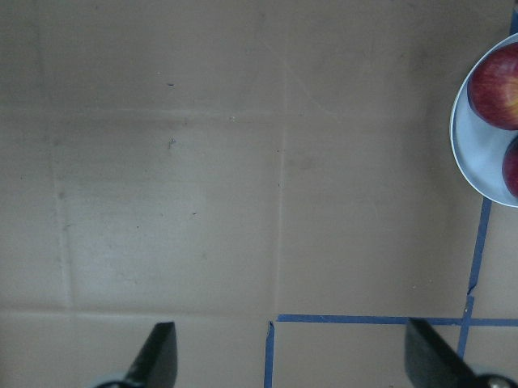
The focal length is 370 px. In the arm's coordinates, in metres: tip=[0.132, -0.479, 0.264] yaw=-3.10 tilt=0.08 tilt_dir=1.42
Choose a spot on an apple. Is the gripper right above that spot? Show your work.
Apple: pixel (494, 81)
Going straight down, the gripper lands at: (275, 205)
Error right in the image ≈ 0.194 m
Error up in the image ≈ 0.123 m
Image right, in the arm's axes = (cos(yaw), sin(yaw)) = (cos(-3.10), sin(-3.10)) = (-0.999, -0.042)
Image up, in the arm's axes = (-sin(yaw), cos(yaw)) = (0.042, -0.999)
Move = error right × image right + error up × image up = 0.194 × (-0.999, -0.042) + 0.123 × (0.042, -0.999) = (-0.189, -0.131) m
New position = tip + move = (0.132, -0.479) + (-0.189, -0.131) = (-0.057, -0.610) m
Distance to move = √((-0.189)² + (-0.131)²) = 0.230 m
Lined up (within 0.02 m)? 0.230 ≥ 0.02, so no
